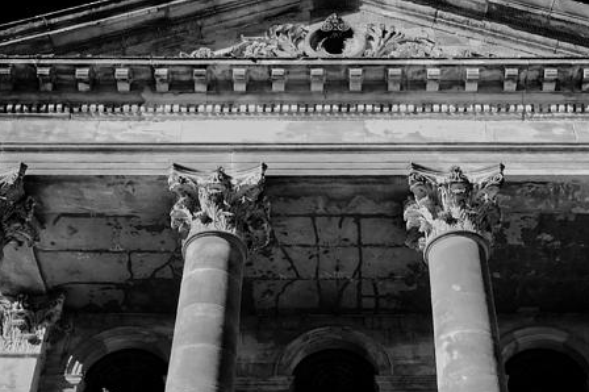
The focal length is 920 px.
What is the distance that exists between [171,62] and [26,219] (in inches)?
141

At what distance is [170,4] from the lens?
1677 centimetres

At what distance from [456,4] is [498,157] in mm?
3322

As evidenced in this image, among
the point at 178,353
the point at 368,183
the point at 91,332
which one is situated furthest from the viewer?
the point at 91,332

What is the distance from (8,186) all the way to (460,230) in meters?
7.21

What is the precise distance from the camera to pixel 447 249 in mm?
13700

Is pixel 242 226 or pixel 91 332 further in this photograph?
pixel 91 332

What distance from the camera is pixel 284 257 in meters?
17.0

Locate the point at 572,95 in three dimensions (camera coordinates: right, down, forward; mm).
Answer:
(4833, -1744, 15920)

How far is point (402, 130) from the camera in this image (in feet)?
51.5

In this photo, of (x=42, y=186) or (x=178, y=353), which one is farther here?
(x=42, y=186)

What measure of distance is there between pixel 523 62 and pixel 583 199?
2550 mm

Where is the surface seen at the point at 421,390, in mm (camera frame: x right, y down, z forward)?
(2346, 3582, 16638)

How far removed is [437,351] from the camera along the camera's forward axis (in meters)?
12.6

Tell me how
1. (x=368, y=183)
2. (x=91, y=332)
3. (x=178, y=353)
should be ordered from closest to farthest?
(x=178, y=353) → (x=368, y=183) → (x=91, y=332)

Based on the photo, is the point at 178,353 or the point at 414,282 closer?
the point at 178,353

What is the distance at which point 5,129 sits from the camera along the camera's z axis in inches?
632

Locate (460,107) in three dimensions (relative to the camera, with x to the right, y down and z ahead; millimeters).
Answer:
(2877, -1527, 15900)

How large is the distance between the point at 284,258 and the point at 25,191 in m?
4.71

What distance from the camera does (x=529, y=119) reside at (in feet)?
51.7

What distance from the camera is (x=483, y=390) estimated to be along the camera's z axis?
1166 cm

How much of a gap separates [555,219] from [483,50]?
131 inches

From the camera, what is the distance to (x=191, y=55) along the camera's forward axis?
16360 millimetres
